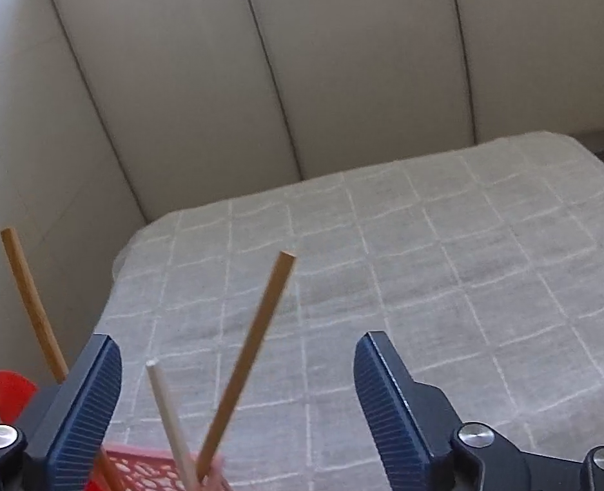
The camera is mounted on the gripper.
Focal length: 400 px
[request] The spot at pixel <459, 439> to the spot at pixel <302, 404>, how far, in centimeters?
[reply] I get 29.0 centimeters.
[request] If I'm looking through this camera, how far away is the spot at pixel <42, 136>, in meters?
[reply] It's roughly 0.658 meters from the lens.
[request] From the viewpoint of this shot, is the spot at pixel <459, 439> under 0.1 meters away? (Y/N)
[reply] Y
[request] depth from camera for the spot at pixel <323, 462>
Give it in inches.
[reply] It's about 12.0 inches away.
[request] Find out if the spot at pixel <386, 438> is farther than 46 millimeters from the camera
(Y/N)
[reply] Y
